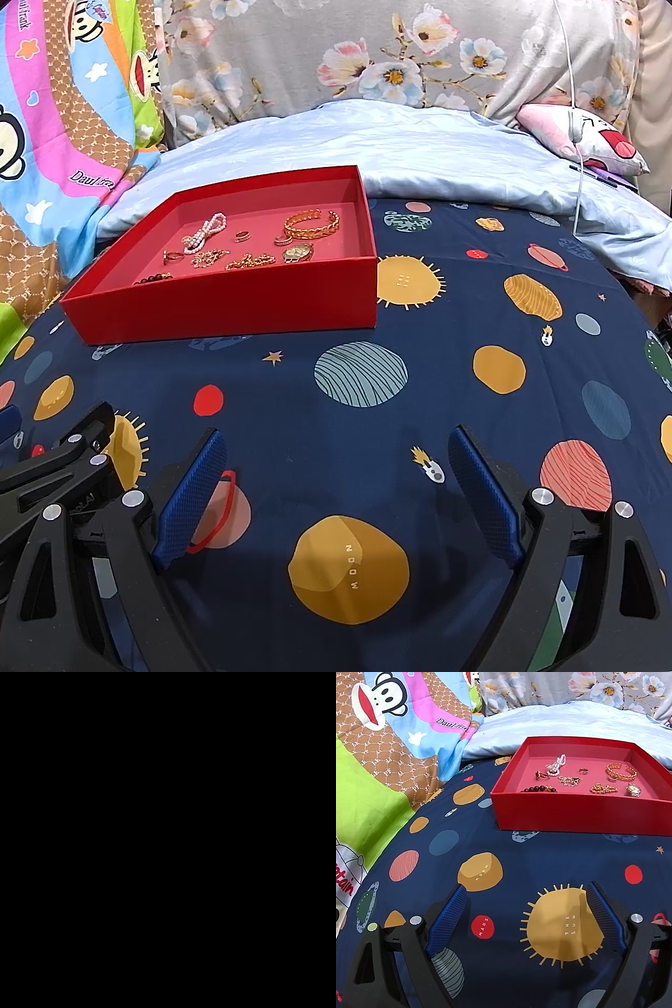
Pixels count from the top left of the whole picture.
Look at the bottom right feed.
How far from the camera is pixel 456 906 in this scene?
0.334 feet

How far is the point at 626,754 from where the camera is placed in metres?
0.266

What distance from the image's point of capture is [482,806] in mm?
241

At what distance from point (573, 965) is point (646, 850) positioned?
0.440 ft

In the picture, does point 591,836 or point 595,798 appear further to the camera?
point 591,836

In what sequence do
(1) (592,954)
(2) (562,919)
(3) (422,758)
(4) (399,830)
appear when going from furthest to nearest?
(3) (422,758) > (4) (399,830) > (2) (562,919) > (1) (592,954)

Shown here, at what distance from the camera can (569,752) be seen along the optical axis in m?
0.307

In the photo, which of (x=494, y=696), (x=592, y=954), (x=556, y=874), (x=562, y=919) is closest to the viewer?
(x=592, y=954)

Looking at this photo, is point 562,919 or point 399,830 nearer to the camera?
point 562,919

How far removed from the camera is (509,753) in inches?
14.22

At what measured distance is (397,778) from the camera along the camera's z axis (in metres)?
0.277

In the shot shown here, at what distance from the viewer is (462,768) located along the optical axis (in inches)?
15.48

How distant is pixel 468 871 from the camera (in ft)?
0.546

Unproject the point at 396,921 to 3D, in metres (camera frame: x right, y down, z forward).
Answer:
(-0.112, 0.082, 0.136)

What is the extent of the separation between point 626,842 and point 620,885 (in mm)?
53

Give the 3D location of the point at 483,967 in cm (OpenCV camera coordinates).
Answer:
(-1.8, 9.4, 10.1)

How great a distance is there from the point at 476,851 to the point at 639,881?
0.167 metres

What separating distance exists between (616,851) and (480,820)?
16.5 centimetres

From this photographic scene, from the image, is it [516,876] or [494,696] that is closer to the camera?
[516,876]

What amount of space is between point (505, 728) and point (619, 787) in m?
0.386

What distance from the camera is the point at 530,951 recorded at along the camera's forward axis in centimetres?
10.5

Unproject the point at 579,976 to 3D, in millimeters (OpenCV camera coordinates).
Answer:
(48, 95, 82)

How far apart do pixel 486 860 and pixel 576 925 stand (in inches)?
4.07
